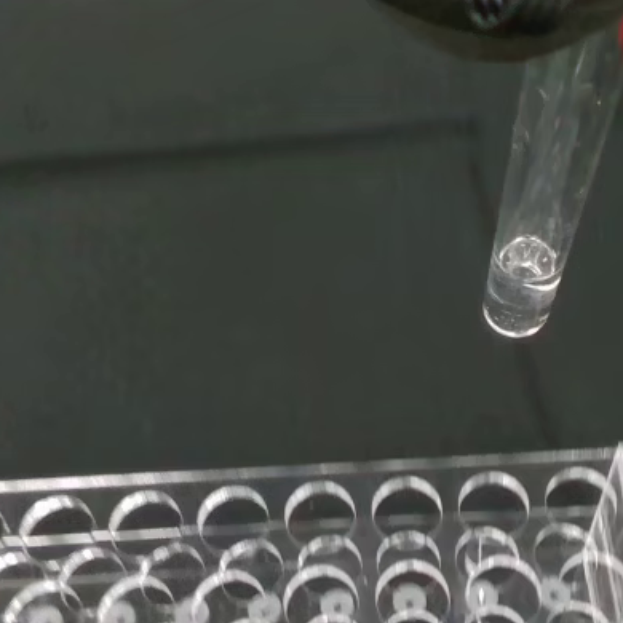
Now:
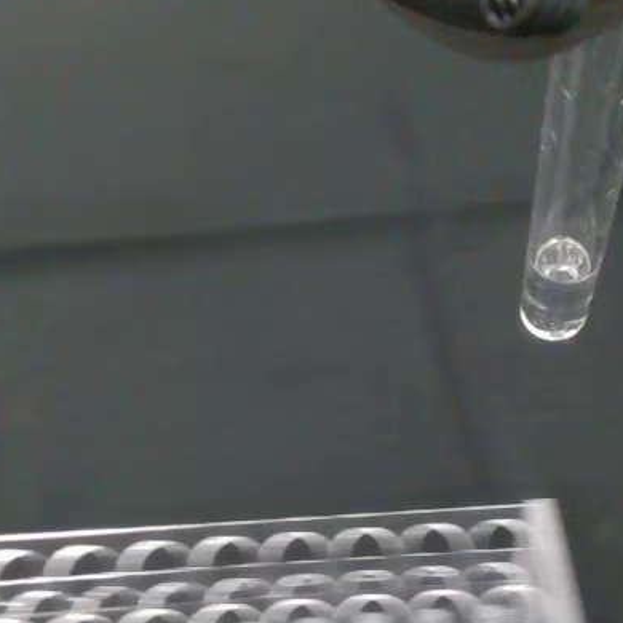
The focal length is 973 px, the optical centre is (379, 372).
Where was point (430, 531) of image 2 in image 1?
[489, 485]
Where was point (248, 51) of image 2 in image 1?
out of view
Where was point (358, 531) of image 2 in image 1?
[399, 483]
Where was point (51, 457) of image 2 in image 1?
[31, 395]
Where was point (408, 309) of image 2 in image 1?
[460, 224]
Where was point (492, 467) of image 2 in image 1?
[565, 412]
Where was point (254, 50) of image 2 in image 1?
out of view
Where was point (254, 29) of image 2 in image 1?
out of view
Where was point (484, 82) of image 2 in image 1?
out of view
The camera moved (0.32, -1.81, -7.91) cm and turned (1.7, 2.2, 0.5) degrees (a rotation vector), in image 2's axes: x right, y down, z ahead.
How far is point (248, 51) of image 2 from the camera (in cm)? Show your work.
Match in image 1: out of view, so can't triangulate
Depth by eye ≈ 61.0 cm
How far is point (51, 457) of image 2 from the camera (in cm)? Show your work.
Match in image 1: (31, 395)
Lens distortion: small
Corrected for the turn = (31, 395) rotated by (-1.7, -2.2, -0.5) degrees = (-12, 428)
Parallax in x = -12 − 51 = -63 px
Pixels from centre = -12 − 379 = -391 px
Depth = (focal length × move right − pixels from centre × move ahead) / parallax = (973 × 0.32 − (-391) × (-7.91)) / (-63) = (311.36 − 3092.81) / (-63) = -2781.45 / (-63) = 44.1 cm
